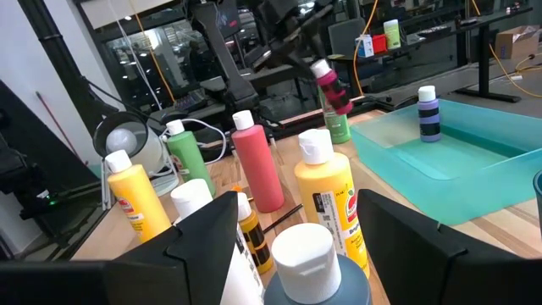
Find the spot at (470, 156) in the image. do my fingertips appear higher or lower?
In the image, the fingertips appear lower than the spot at (470, 156).
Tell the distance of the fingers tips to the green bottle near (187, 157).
0.436 meters, roughly.
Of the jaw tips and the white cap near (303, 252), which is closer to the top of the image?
The jaw tips are closer to the top edge than the white cap near (303, 252).
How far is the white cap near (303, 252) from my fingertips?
I'd put it at 0.029 meters.
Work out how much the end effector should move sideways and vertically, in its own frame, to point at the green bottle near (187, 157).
It's 0.177 meters left and 0.131 meters down in the gripper's frame.
